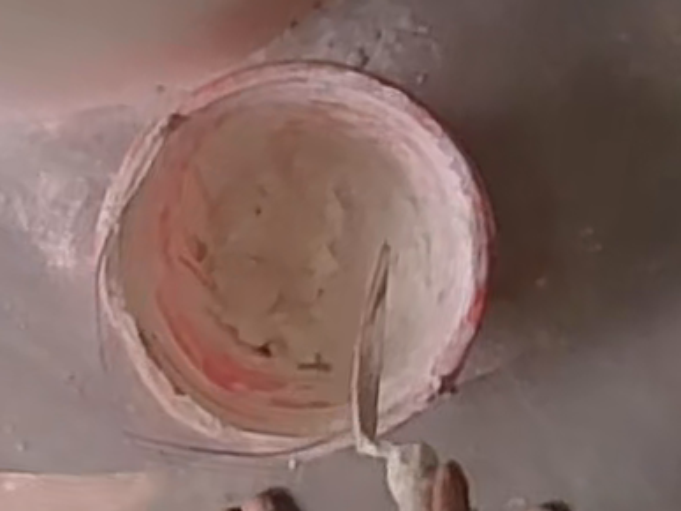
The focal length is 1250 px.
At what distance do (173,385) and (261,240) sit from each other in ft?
0.545

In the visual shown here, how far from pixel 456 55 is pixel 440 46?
0.014 metres

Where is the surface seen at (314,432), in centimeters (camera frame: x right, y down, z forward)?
(-1.7, 11.3, 80.2)

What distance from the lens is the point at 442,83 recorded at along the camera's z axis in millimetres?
947

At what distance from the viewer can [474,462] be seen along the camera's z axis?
110.9 centimetres

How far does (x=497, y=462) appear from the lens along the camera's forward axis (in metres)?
1.111

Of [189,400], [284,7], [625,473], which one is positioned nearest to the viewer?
[189,400]

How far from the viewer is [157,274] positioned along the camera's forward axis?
85.6 centimetres

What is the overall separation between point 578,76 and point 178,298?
0.341 m

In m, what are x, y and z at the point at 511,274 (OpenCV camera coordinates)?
(0.132, 0.014, 0.968)

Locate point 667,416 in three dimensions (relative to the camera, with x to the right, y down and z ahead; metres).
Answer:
(0.294, 0.145, 1.109)

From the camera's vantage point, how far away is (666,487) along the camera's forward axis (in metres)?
1.120

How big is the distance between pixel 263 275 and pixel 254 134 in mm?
105

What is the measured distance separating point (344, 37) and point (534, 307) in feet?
0.833

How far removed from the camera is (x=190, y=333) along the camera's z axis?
86.5 cm

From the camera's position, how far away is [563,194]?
957mm

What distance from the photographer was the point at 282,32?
92.0 centimetres

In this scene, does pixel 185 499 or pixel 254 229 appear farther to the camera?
pixel 185 499

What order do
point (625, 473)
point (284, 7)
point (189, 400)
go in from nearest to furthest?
point (189, 400)
point (284, 7)
point (625, 473)

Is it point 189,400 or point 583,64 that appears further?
point 583,64

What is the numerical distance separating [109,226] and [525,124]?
13.16 inches

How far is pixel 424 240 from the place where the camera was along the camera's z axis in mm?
898
